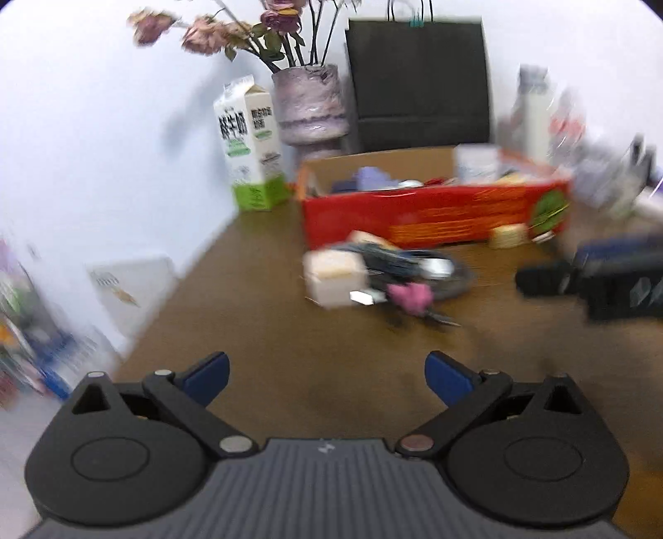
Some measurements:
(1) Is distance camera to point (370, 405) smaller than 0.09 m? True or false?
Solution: false
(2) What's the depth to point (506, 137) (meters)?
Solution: approximately 0.565 m
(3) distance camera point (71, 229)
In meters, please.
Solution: approximately 0.796 m
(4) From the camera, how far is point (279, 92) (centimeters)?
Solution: approximately 47.9 cm
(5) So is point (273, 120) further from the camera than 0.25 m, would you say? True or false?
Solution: true
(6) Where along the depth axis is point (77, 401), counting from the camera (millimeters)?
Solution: approximately 62 mm
